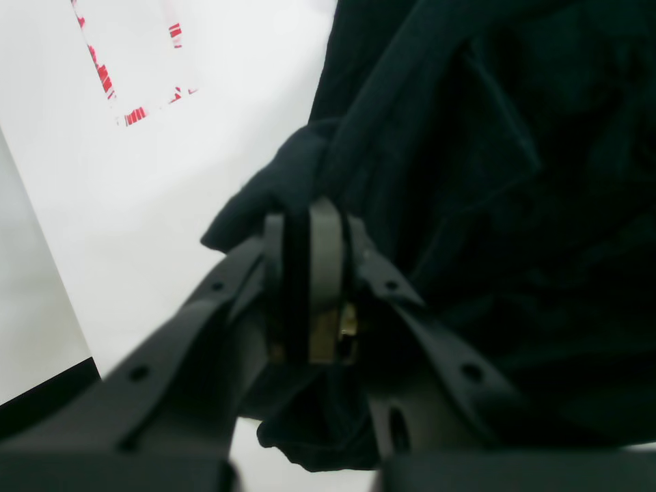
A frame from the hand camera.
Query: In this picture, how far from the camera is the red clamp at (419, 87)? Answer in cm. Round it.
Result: Not in frame.
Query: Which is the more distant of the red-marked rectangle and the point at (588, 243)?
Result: red-marked rectangle
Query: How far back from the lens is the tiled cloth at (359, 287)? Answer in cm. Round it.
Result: No tiled cloth in this image.
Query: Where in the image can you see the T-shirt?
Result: (516, 205)
